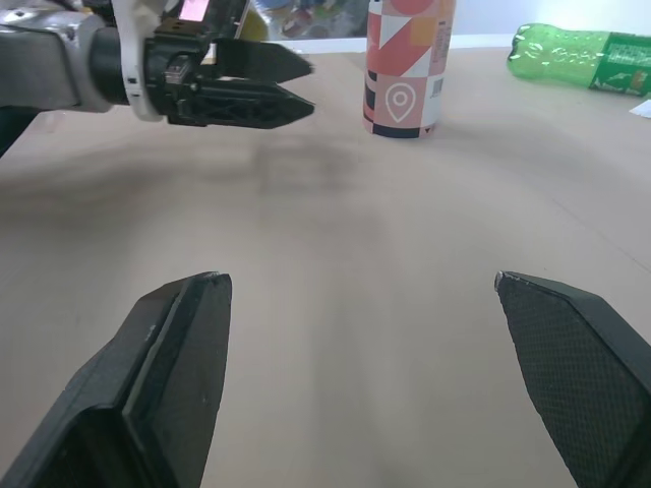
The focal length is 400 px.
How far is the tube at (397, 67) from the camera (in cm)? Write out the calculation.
Actual size ≈ 6.2 cm
Edge pixels: (367, 65), (444, 70)
Size in the image = √((444 − 367)² + (70 − 65)²) = 77 px
Depth = focal length × actual size / size in the image = 400 × 6.2 / 77 = 32.2 cm
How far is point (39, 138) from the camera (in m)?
0.34
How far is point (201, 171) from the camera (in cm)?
29.5
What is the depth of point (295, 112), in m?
0.25
